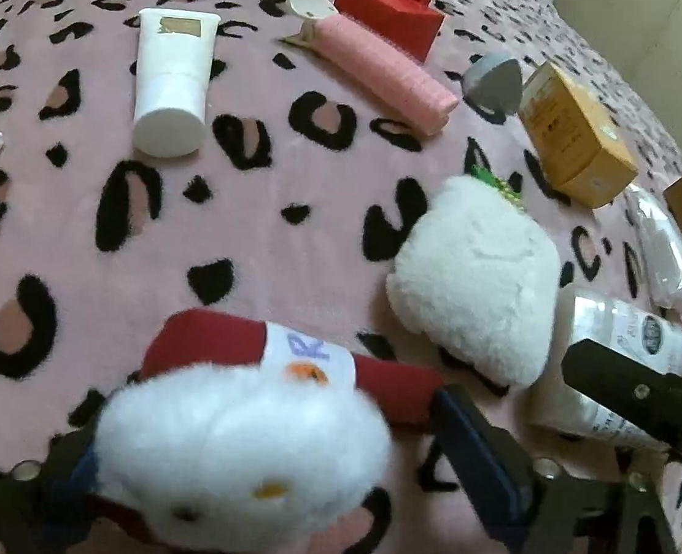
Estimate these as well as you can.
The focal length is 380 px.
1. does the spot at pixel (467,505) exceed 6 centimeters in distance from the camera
yes
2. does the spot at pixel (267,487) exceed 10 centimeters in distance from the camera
no
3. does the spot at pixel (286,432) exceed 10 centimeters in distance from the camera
no
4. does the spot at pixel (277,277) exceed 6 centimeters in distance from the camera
yes
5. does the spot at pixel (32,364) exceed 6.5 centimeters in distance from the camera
yes
